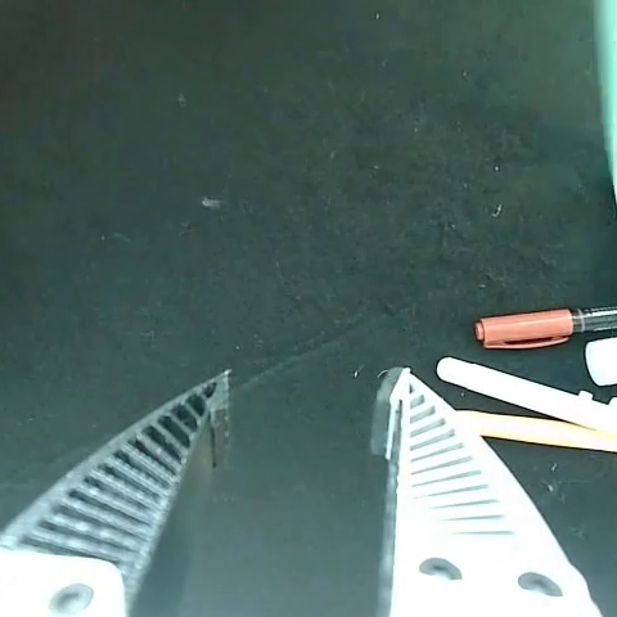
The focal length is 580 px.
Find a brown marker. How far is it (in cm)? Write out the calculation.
Pixel: (528, 328)
Endpoints: (555, 310), (559, 343)
Span in the image = √((559 − 555)² + (343 − 310)²) = 33 px
Actual span ≈ 1.7 cm
Distance = focal length × actual span / span in the image = 580 × 1.7 / 33 = 29.9 cm
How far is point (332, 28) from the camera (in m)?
0.311
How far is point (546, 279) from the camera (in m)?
0.285
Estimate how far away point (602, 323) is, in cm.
27.7
